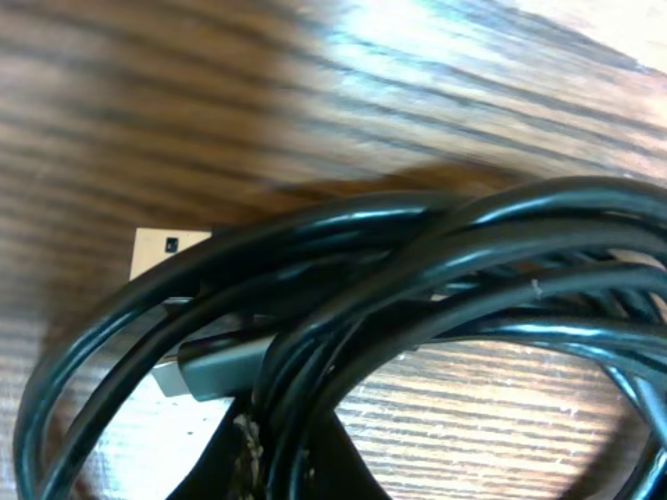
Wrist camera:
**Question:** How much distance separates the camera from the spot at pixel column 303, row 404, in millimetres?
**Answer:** Roughly 80 mm

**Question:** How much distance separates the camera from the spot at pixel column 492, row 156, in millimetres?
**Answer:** Roughly 83 mm

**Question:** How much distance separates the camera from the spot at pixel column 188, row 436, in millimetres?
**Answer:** Roughly 95 mm

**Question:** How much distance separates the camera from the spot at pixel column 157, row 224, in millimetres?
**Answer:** Roughly 76 mm

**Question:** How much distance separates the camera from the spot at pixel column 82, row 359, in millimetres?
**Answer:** Roughly 78 mm

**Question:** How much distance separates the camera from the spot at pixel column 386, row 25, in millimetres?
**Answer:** Roughly 71 mm

